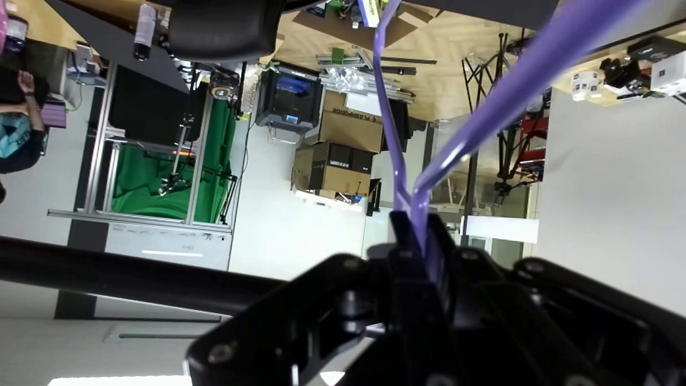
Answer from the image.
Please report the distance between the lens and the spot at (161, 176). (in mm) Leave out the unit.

3922

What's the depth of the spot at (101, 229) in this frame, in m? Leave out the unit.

3.774

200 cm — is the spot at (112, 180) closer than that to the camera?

No

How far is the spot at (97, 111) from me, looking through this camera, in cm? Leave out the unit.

379.0

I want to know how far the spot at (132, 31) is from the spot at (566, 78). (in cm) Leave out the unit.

173.9

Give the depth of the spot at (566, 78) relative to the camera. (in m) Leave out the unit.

1.647

